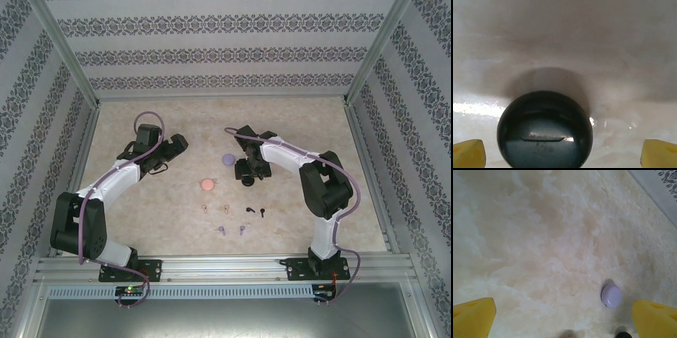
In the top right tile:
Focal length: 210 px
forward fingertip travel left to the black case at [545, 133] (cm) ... 0.8
